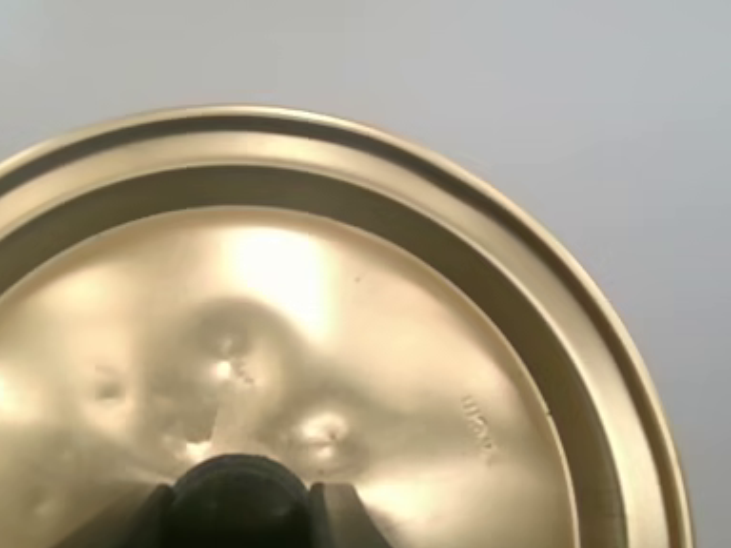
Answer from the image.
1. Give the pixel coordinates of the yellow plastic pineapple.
not in view
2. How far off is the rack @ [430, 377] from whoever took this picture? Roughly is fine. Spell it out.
rack not found
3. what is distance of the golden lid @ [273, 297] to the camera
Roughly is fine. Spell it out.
fifteen centimetres
